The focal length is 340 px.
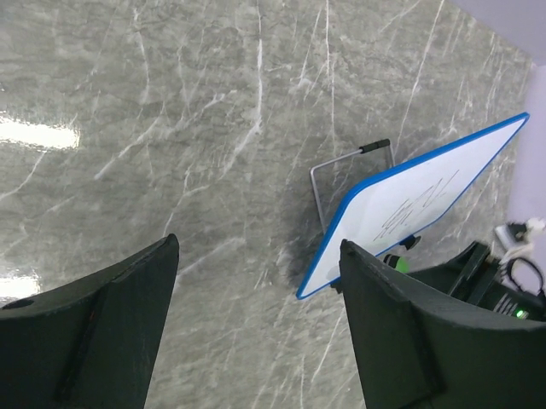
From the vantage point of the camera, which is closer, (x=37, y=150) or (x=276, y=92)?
(x=37, y=150)

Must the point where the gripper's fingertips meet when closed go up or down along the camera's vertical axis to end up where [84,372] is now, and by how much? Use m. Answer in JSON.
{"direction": "down", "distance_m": 0.021}

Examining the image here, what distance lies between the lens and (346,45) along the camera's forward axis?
1.420ft

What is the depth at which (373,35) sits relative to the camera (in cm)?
45.5

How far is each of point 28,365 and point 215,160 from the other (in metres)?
0.310

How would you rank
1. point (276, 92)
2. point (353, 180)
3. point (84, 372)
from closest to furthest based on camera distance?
point (84, 372) → point (276, 92) → point (353, 180)

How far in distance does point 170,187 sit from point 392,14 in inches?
15.51

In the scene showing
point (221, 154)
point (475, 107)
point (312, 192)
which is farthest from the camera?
point (475, 107)

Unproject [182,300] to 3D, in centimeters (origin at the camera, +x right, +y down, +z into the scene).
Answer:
(-9.6, 10.1, 35.9)

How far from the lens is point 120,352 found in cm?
9.4

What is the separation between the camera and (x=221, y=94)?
1.161 ft

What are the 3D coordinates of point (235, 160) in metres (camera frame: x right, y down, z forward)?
(-0.041, -0.051, 0.371)

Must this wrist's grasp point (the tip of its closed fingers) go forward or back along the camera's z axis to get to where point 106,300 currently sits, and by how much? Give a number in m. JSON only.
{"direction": "back", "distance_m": 0.064}

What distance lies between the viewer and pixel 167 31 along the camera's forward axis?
0.318 meters

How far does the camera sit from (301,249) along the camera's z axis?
0.434 m

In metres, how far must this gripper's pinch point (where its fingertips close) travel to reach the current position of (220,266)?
0.239

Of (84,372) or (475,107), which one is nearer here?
(84,372)

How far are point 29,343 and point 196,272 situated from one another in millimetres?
310

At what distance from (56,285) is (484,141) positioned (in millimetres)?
448

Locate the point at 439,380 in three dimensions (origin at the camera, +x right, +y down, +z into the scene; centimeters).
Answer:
(3.2, 3.3, 6.3)

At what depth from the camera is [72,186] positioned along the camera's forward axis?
0.964ft

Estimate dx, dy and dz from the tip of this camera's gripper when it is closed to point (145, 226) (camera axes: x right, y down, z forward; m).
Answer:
(-0.119, 0.002, 0.181)

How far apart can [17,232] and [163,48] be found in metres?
0.210

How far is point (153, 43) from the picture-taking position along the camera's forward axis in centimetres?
31.3

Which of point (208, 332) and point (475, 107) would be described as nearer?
point (208, 332)

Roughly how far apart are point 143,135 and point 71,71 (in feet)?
0.255

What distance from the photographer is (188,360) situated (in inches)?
14.60
